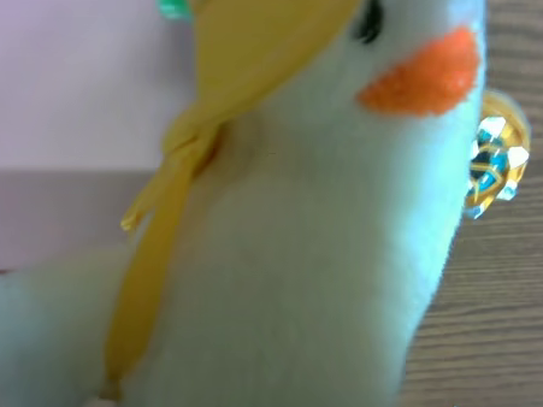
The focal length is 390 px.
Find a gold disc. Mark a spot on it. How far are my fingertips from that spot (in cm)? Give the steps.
Where the fingertips would meet: at (247, 352), depth ≈ 9.5 cm
Gold disc: at (499, 163), depth ≈ 15.1 cm
Ahead = object depth − fingertip depth = 15.1 − 9.5 = 5.6 cm
Right of the fingertips ≈ 9.8 cm
Down from the fingertips ≈ -5.3 cm
Total distance = √(ahead² + right² + down²) = √(5.6² + 9.8² + (-5.3)²) = 12.5 cm
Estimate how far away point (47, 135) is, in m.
0.185
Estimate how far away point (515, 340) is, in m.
0.241
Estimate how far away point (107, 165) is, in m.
0.191
